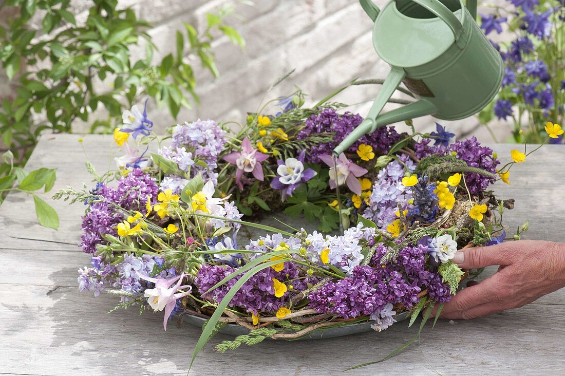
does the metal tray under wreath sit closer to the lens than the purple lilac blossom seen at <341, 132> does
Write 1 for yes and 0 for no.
1

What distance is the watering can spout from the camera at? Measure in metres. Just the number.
1.048

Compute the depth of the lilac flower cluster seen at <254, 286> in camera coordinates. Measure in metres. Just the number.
0.924

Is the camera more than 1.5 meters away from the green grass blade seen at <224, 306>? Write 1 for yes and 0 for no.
0

